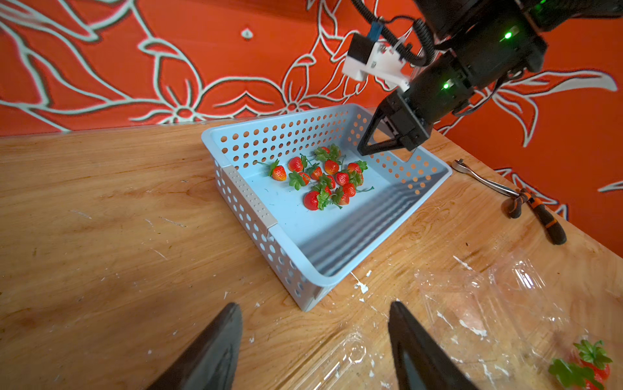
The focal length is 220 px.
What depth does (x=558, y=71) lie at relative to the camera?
0.494 metres

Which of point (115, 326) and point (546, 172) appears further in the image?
point (546, 172)

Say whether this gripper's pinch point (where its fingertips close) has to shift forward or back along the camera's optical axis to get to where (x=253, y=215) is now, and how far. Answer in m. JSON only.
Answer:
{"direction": "forward", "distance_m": 0.103}

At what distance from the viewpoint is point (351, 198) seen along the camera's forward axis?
1.163 feet

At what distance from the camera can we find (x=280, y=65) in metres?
0.450

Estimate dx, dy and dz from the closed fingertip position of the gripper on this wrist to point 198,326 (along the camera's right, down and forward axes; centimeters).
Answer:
(-10.3, 6.3, 9.7)

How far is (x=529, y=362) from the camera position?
24.3 cm

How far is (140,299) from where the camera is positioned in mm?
195

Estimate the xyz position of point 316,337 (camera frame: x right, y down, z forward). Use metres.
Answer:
(0.001, 0.133, 0.209)

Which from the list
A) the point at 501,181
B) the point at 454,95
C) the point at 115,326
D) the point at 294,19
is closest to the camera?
the point at 115,326

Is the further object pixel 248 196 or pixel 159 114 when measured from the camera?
pixel 159 114

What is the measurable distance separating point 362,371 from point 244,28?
1.574 feet

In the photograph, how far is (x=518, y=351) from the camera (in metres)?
0.248

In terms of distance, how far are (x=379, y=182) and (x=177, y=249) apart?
324mm

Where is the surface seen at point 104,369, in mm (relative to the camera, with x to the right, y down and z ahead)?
(-155, 124, 161)

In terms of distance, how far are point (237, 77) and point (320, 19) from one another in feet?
0.662

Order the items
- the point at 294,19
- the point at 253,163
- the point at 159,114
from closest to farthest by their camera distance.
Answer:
1. the point at 253,163
2. the point at 159,114
3. the point at 294,19

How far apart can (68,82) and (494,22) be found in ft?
1.683

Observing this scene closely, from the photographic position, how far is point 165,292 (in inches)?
8.02

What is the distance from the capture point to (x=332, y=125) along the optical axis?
404 millimetres

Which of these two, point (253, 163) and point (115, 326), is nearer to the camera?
point (115, 326)

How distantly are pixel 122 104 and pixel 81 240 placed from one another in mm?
226

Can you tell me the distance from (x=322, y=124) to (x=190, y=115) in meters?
0.249

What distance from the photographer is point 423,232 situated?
1.131ft

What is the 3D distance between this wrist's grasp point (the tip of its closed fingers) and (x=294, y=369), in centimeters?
13.4

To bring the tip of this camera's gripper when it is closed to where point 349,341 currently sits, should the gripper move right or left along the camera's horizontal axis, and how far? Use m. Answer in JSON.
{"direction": "right", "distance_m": 0.034}

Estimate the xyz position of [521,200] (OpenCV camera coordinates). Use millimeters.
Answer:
(437, 23, 461)
